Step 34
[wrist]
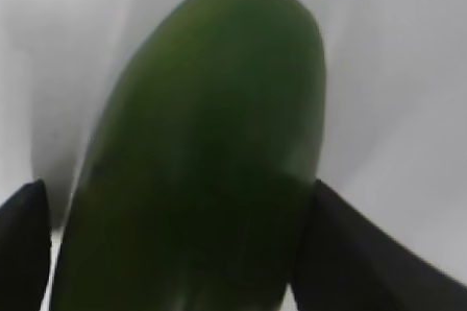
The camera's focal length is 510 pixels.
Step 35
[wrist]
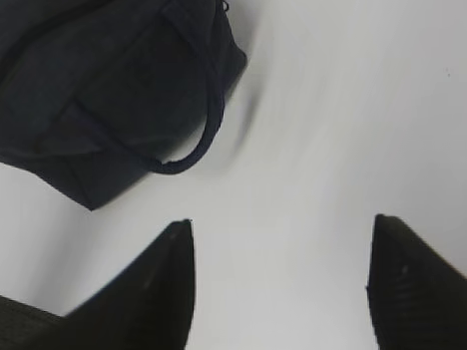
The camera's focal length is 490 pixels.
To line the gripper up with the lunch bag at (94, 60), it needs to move 13.4cm left.
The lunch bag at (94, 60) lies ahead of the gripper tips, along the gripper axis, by 26.5cm.
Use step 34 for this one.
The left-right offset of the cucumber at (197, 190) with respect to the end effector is 0.5cm right.
